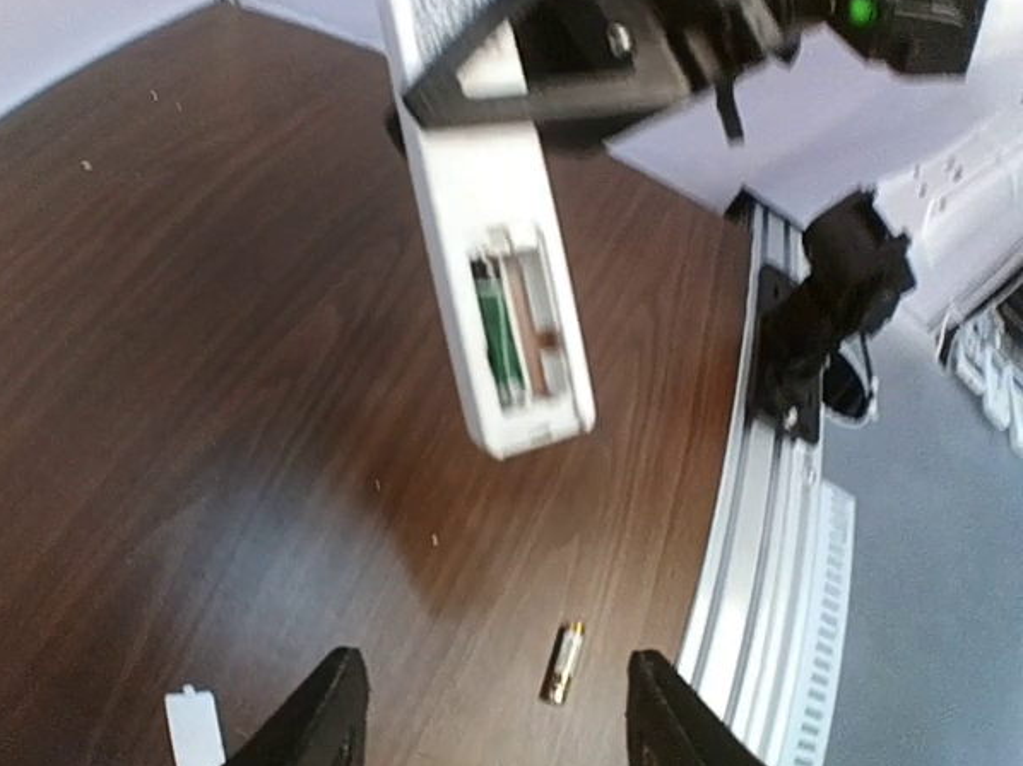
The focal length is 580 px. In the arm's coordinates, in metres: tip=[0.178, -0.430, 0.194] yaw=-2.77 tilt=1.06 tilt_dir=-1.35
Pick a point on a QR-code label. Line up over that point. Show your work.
QR-code label: pixel (443, 2)
Where the gripper would land: (394, 711)
Gap right in the picture ≈ -0.029 m (as if seen from straight overhead; perspective puts the point's pixel right of the landing spot)
Gap up in the picture ≈ 0.160 m
Picture right, in the arm's axes = (cos(yaw), sin(yaw)) = (cos(-2.77), sin(-2.77)) = (-0.932, -0.363)
Picture up, in the arm's axes = (-sin(yaw), cos(yaw)) = (0.363, -0.932)
Move = gap right · picture right + gap up · picture up = -0.029 · (-0.932, -0.363) + 0.160 · (0.363, -0.932) = (0.085, -0.139) m
Target = tip + move = (0.178, -0.430) + (0.085, -0.139) = (0.263, -0.569) m
Length of the move = √(0.085² + (-0.139)²) = 0.163 m
Lined up to begin with (within 0.02 m)? 0.163 ≥ 0.02, so no
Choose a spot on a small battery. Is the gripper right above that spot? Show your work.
Small battery: pixel (568, 640)
Where the gripper would land: (394, 711)
Gap right in the picture ≈ 0.088 m
Gap up in the picture ≈ 0.041 m
Picture right, in the arm's axes = (cos(yaw), sin(yaw)) = (cos(-2.77), sin(-2.77)) = (-0.932, -0.363)
Picture up, in the arm's axes = (-sin(yaw), cos(yaw)) = (0.363, -0.932)
Move = gap right · picture right + gap up · picture up = 0.088 · (-0.932, -0.363) + 0.041 · (0.363, -0.932) = (-0.067, -0.070) m
Target = tip + move = (0.178, -0.430) + (-0.067, -0.070) = (0.111, -0.500) m
Length of the move = √((-0.067)² + (-0.070)²) = 0.097 m
Lined up (within 0.02 m)? 0.097 ≥ 0.02, so no
